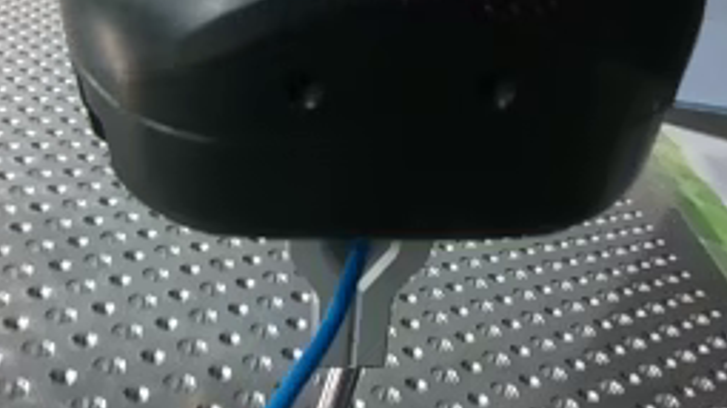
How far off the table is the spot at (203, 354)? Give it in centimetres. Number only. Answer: 0.0
